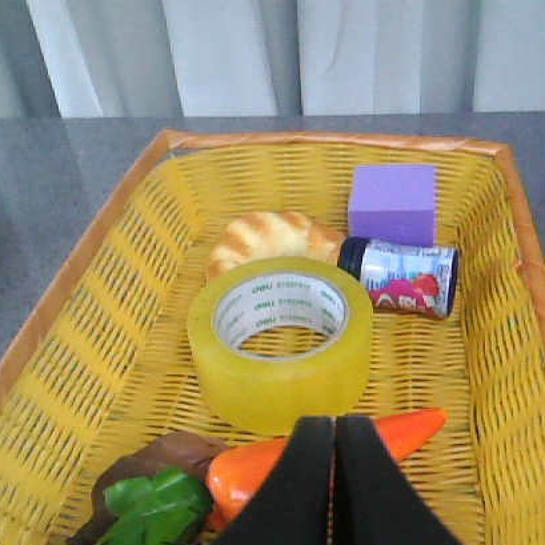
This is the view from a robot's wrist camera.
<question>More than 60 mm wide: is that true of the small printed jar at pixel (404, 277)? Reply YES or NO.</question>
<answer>NO.</answer>
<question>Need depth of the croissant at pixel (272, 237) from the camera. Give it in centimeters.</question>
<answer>~46.5 cm.</answer>
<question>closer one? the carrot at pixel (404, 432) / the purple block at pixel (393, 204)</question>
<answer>The carrot.</answer>
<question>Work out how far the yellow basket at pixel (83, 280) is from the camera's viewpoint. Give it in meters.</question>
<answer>~0.393 m.</answer>
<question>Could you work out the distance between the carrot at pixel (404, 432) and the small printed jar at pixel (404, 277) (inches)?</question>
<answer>~4.4 in.</answer>
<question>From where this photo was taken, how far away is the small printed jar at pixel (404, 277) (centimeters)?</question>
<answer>~42.2 cm.</answer>
